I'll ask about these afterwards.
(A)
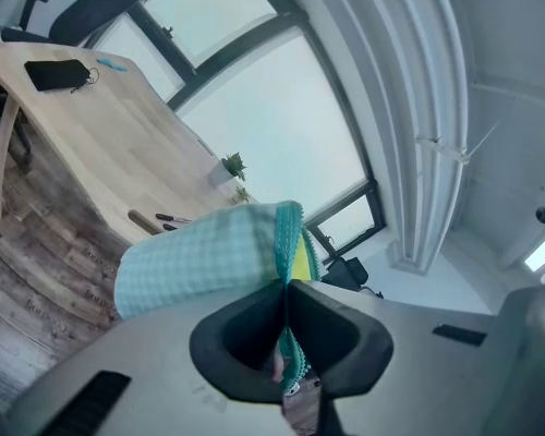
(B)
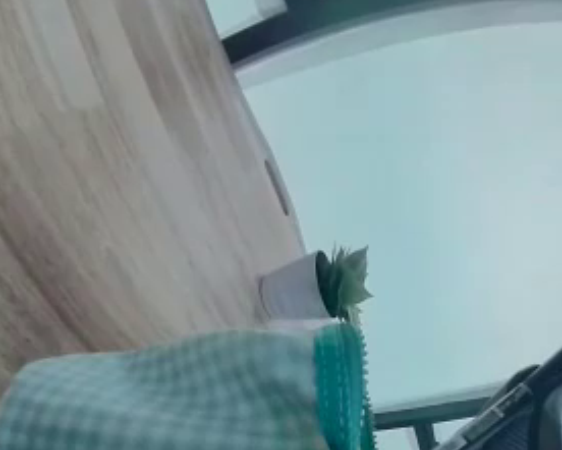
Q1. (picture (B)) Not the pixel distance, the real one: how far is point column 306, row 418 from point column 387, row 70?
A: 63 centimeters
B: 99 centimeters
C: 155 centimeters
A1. B

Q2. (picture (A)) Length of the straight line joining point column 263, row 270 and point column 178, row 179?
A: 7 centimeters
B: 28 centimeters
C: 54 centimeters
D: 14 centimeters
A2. C

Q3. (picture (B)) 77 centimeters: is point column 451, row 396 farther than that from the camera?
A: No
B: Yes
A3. B

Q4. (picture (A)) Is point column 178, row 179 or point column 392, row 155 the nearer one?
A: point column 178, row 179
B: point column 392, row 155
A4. A

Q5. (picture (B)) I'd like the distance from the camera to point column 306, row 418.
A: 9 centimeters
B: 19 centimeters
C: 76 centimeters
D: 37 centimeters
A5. A

